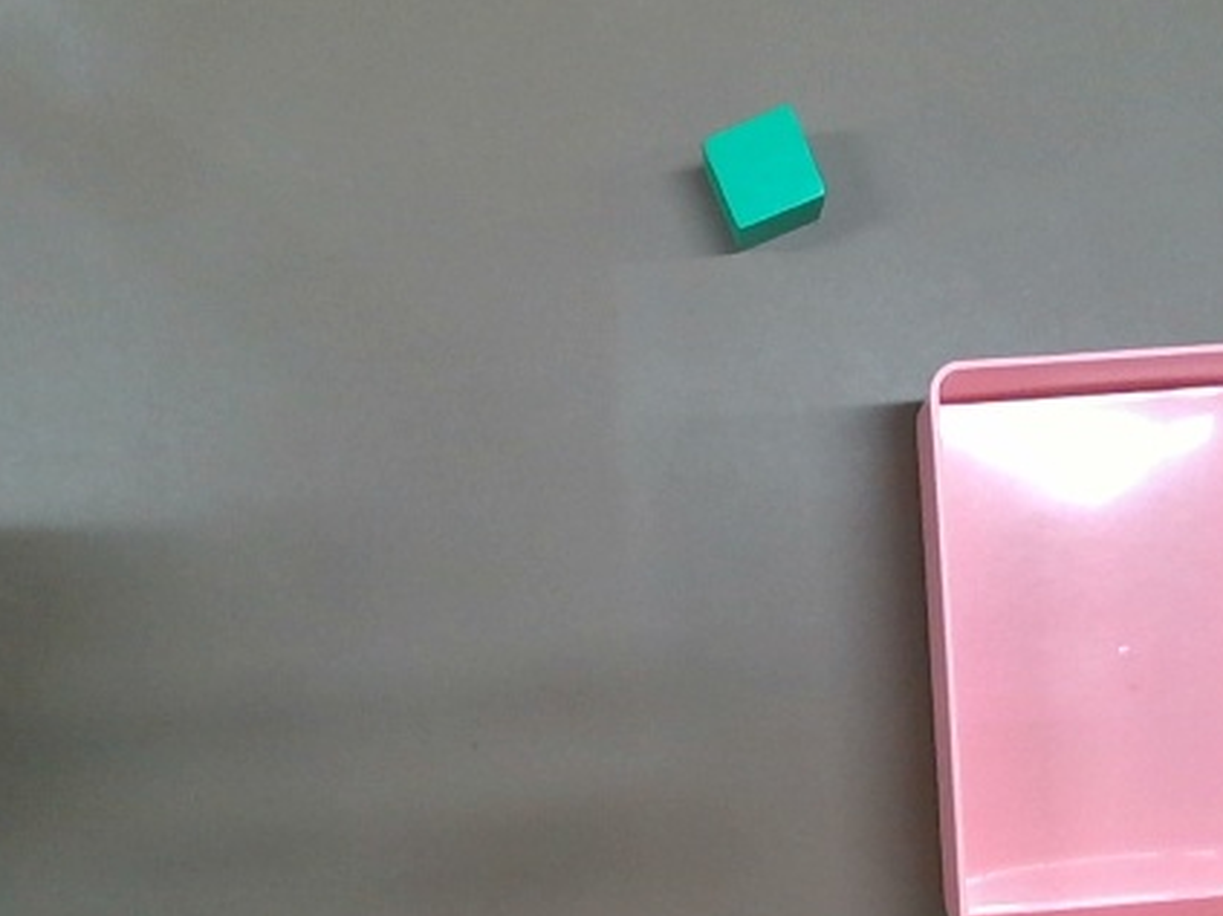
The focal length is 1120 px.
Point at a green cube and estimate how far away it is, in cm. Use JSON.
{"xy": [764, 174], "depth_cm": 56.6}
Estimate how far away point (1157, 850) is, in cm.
65.6
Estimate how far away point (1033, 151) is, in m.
0.609
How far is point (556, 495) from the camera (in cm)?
62.6
